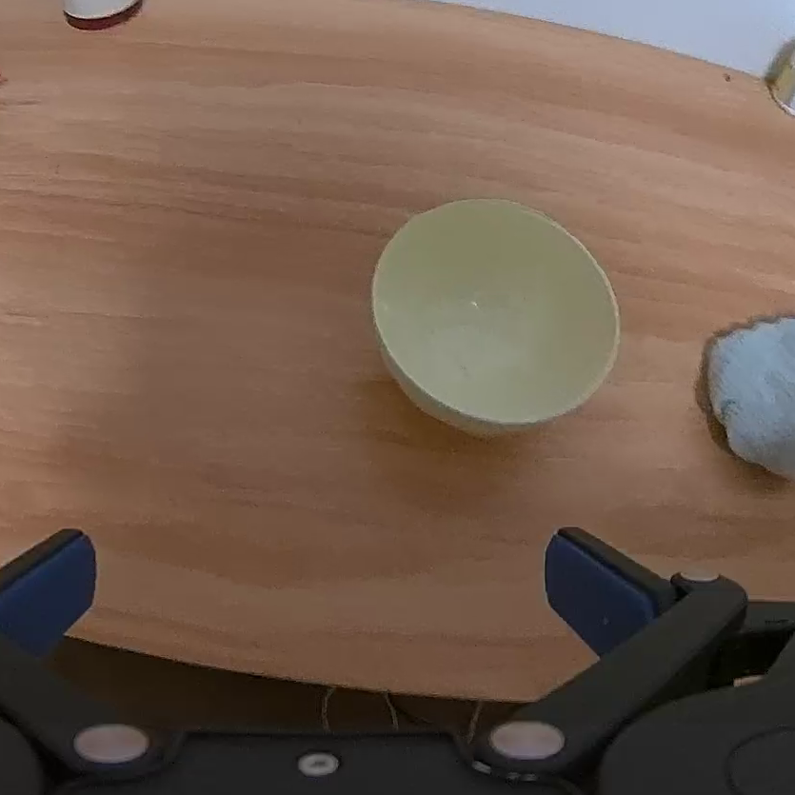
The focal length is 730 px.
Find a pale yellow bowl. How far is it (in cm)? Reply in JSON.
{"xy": [494, 314], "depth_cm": 37.2}
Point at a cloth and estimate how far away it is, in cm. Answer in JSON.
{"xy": [785, 383], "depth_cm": 34.3}
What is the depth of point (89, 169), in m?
0.443
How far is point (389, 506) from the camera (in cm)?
35.5
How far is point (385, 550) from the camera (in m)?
0.345
